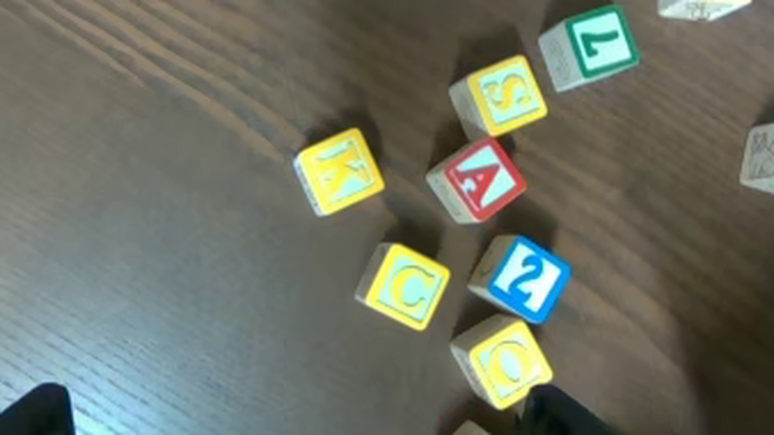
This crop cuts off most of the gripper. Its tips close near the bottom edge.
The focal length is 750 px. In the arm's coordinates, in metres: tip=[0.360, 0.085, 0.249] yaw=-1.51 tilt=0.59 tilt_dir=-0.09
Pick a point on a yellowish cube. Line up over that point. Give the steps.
Yellowish cube: at (500, 104)
Spot straight below the gripper: (232, 303)
Gap right in the picture ~ 0.119 m
Gap up in the picture ~ 0.091 m
Picture right, in the arm's axes = (cos(yaw), sin(yaw)) = (cos(-1.51), sin(-1.51)) = (0.061, -0.998)
Picture up, in the arm's axes = (-sin(yaw), cos(yaw)) = (0.998, 0.061)
Move = gap right * picture right + gap up * picture up = 0.119 * (0.061, -0.998) + 0.091 * (0.998, 0.061) = (0.098, -0.113) m
New position = tip + move = (0.360, 0.085) + (0.098, -0.113) = (0.458, -0.028) m
Length of the move = sqrt(0.098**2 + (-0.113)**2) = 0.150 m
Lined up before moving (within 0.02 m)? 0.150 >= 0.02, so no
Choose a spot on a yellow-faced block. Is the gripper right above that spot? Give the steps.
Yellow-faced block: at (337, 172)
Spot straight below the gripper: (232, 303)
Gap right in the picture ~ 0.045 m
Gap up in the picture ~ 0.059 m
Picture right, in the arm's axes = (cos(yaw), sin(yaw)) = (cos(-1.51), sin(-1.51)) = (0.061, -0.998)
Picture up, in the arm's axes = (-sin(yaw), cos(yaw)) = (0.998, 0.061)
Move = gap right * picture right + gap up * picture up = 0.045 * (0.061, -0.998) + 0.059 * (0.998, 0.061) = (0.062, -0.041) m
New position = tip + move = (0.360, 0.085) + (0.062, -0.041) = (0.422, 0.044) m
Length of the move = sqrt(0.062**2 + (-0.041)**2) = 0.074 m
Lined up (within 0.02 m)? 0.074 >= 0.02, so no
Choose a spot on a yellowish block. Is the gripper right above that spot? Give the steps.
Yellowish block: at (495, 349)
Spot straight below the gripper: (232, 303)
Gap right in the picture ~ 0.114 m
Gap up in the picture ~ -0.018 m
Picture right, in the arm's axes = (cos(yaw), sin(yaw)) = (cos(-1.51), sin(-1.51)) = (0.061, -0.998)
Picture up, in the arm's axes = (-sin(yaw), cos(yaw)) = (0.998, 0.061)
Move = gap right * picture right + gap up * picture up = 0.114 * (0.061, -0.998) + (-0.018) * (0.998, 0.061) = (-0.011, -0.115) m
New position = tip + move = (0.360, 0.085) + (-0.011, -0.115) = (0.349, -0.030) m
Length of the move = sqrt((-0.011)**2 + (-0.115)**2) = 0.116 m
Lined up (within 0.02 m)? 0.116 >= 0.02, so no
